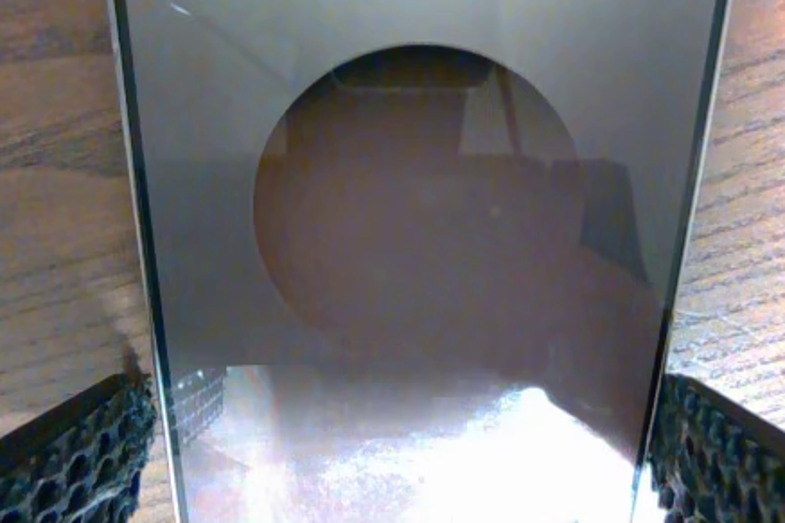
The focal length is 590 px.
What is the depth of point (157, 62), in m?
0.078
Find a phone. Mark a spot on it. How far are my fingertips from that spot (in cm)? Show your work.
Where the fingertips would meet: at (398, 410), depth ≈ 9.5 cm
Phone: at (419, 51), depth ≈ 8.0 cm
Ahead = object depth - fingertip depth = 8.0 - 9.5 = -1.5 cm
Right of the fingertips ≈ 0.3 cm
Down from the fingertips ≈ -5.5 cm
Distance = √(ahead² + right² + down²) = √((-1.5)² + 0.3² + (-5.5)²) = 5.7 cm
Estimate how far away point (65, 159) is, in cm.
8.4
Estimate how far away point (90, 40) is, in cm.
7.9
